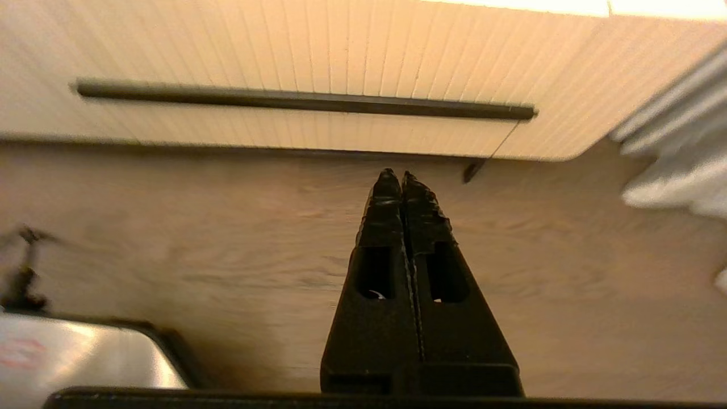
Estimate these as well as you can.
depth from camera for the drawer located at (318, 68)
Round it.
0.42 metres.
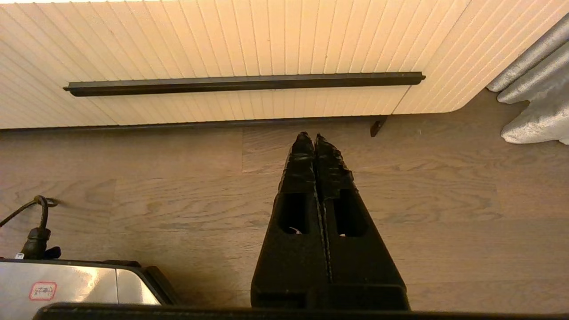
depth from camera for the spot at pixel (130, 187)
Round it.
0.73 metres.
